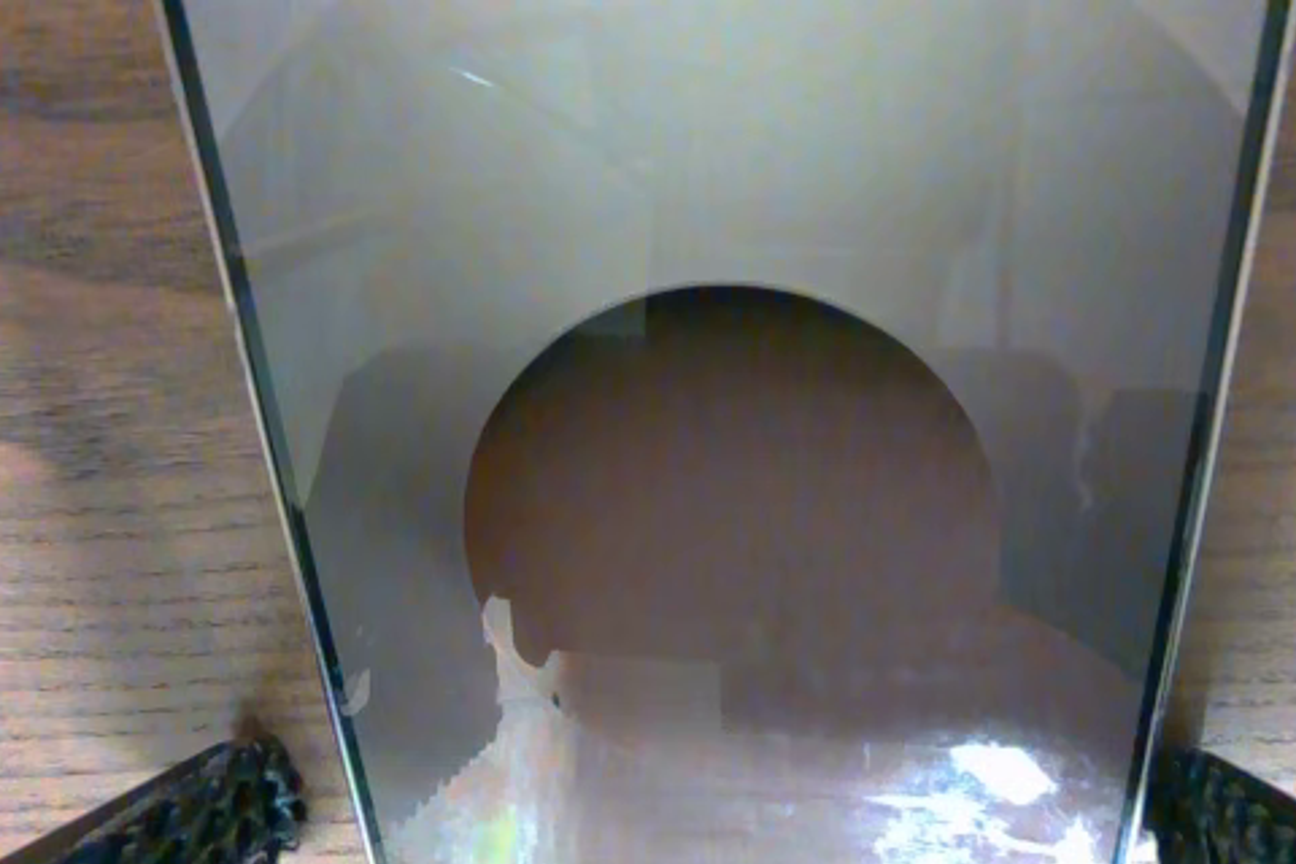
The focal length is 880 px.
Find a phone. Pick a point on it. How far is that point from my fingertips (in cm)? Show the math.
Where the fingertips would meet: at (730, 798), depth ≈ 9.5 cm
Phone: at (735, 287), depth ≈ 7.1 cm
Forward = object depth − fingertip depth = 7.1 − 9.5 = -2.4 cm
Right of the fingertips ≈ 0.1 cm
Down from the fingertips ≈ -5.0 cm
Straight-line distance = √(forward² + right² + down²) = √((-2.4)² + 0.1² + (-5.0)²) = 5.5 cm
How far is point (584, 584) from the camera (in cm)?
8.3
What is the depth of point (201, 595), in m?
0.09
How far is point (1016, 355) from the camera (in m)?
0.07
